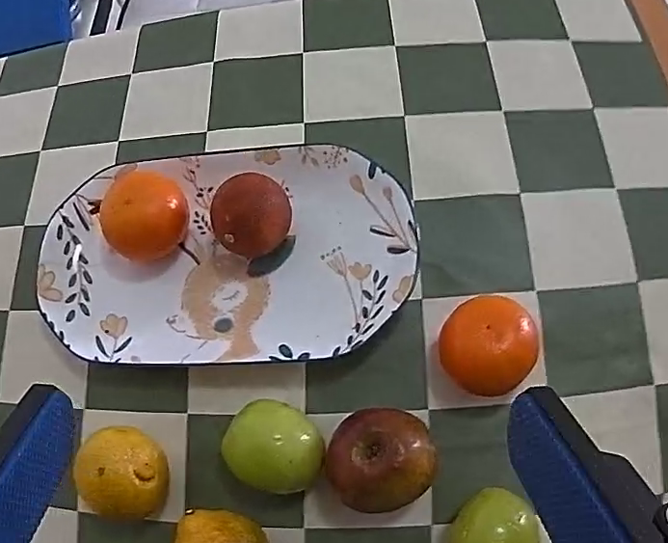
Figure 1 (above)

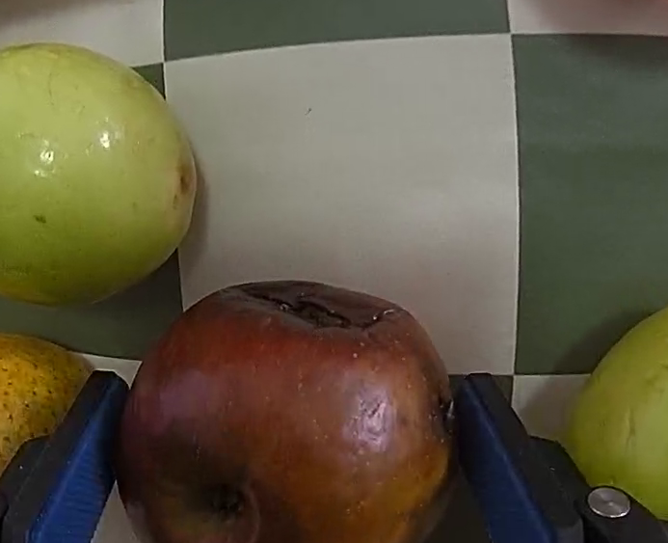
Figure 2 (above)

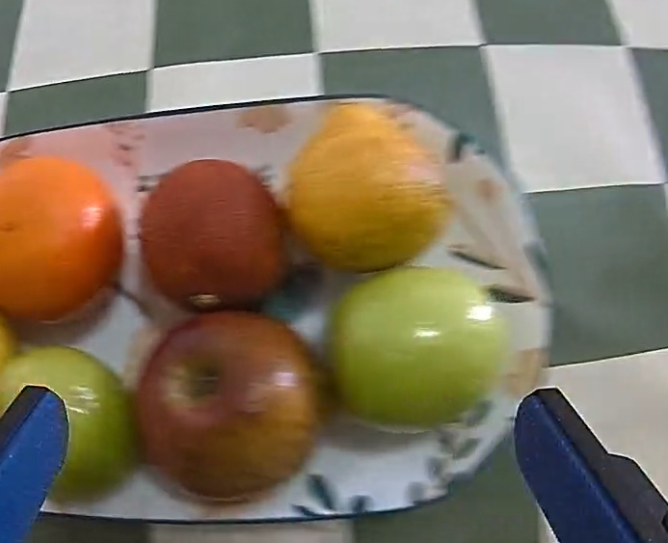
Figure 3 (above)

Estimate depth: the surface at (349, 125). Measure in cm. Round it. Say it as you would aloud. nineteen centimetres
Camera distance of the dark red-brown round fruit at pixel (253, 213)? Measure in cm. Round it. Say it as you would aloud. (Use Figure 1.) thirty-seven centimetres
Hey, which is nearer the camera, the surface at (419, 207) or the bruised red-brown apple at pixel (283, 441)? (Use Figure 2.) the bruised red-brown apple at pixel (283, 441)
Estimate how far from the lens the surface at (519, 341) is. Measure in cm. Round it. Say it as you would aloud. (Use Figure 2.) thirteen centimetres
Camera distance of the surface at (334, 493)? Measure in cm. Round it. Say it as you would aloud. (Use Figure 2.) eight centimetres
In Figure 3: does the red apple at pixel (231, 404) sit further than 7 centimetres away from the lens yes
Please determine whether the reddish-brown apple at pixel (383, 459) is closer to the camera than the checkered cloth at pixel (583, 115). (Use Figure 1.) yes
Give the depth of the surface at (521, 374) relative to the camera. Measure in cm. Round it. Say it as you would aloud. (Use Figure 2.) thirteen centimetres
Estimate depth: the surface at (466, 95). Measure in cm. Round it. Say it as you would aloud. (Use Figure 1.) forty-five centimetres
